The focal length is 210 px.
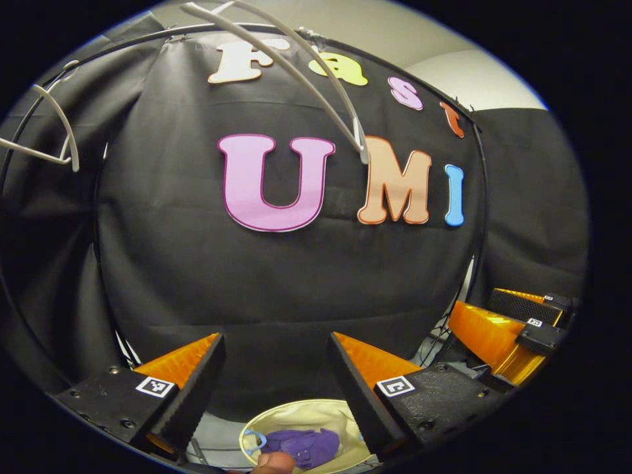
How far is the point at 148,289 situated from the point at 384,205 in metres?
0.70

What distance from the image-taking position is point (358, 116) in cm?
54.4

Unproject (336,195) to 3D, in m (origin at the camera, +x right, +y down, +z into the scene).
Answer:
(0.057, -0.124, 0.542)

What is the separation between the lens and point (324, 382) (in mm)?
692

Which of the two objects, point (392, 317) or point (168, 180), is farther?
point (392, 317)

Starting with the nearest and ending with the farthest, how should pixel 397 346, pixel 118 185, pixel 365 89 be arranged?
pixel 118 185 → pixel 365 89 → pixel 397 346

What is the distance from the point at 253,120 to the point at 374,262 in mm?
574

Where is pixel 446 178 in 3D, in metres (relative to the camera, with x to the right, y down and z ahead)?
(0.513, -0.249, 0.663)

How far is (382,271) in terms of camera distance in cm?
63.8

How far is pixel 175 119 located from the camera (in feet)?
1.24

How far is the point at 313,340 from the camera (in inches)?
23.85

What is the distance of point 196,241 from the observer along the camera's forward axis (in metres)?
0.44

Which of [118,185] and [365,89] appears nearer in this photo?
[118,185]

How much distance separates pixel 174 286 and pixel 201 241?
0.495 ft

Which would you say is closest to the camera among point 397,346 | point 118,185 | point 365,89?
point 118,185

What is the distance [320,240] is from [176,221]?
367 millimetres

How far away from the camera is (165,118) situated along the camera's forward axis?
363 millimetres

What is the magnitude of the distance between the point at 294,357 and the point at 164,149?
2.661ft

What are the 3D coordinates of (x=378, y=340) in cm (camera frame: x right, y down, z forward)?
(26.0, 44.6, 70.0)

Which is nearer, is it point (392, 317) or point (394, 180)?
point (394, 180)

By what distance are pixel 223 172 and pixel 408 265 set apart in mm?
645

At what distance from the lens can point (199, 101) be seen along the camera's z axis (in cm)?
39.8

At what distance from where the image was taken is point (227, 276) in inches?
19.01
